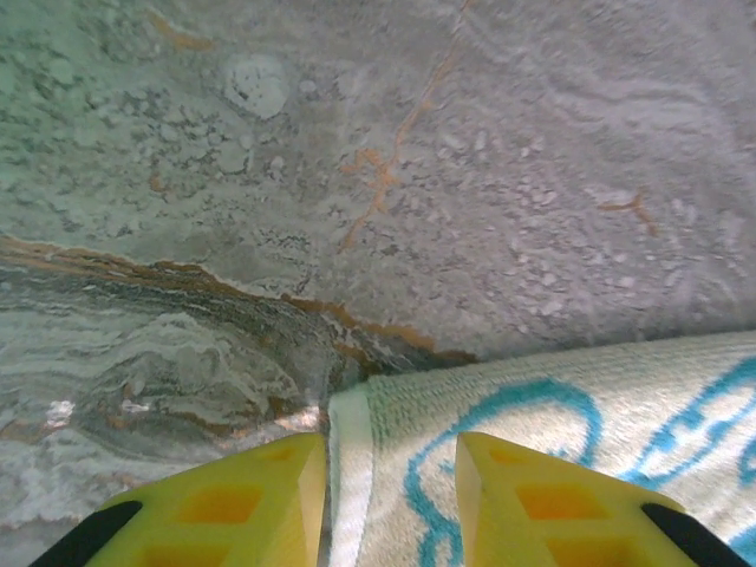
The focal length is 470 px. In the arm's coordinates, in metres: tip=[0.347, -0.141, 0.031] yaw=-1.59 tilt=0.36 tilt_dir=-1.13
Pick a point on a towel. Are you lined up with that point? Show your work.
Towel: pixel (657, 416)
Spot straight below the gripper: (378, 435)
Gap right in the image ≈ 0.077 m
Gap up in the image ≈ -0.010 m (as if seen from straight overhead; perspective puts the point's pixel above the landing spot)
Image right, in the arm's axes = (cos(yaw), sin(yaw)) = (cos(-1.59), sin(-1.59)) = (-0.019, -1.000)
Image up, in the arm's axes = (-sin(yaw), cos(yaw)) = (1.000, -0.019)
Move = gap right × image right + gap up × image up = 0.077 × (-0.019, -1.000) + (-0.010) × (1.000, -0.019) = (-0.011, -0.077) m
Target = tip + move = (0.347, -0.141) + (-0.011, -0.077) = (0.336, -0.218) m
Distance to move = √((-0.011)² + (-0.077)²) = 0.078 m
Lined up (within 0.02 m)? 0.078 ≥ 0.02, so no
